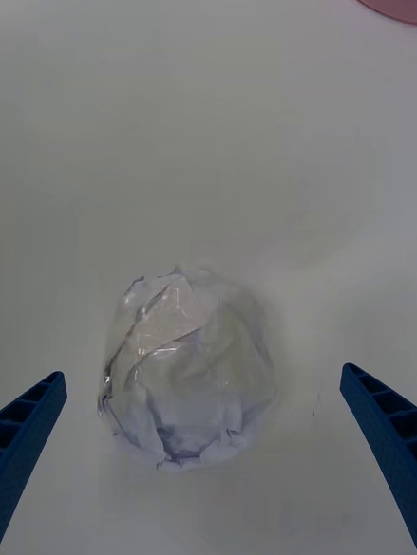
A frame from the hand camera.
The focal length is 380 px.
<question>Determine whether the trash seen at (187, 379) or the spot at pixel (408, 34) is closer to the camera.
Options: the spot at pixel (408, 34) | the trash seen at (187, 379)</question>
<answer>the trash seen at (187, 379)</answer>
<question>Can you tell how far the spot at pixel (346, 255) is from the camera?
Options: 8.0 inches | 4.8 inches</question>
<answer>8.0 inches</answer>
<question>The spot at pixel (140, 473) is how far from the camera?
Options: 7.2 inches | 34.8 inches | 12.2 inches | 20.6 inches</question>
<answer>7.2 inches</answer>
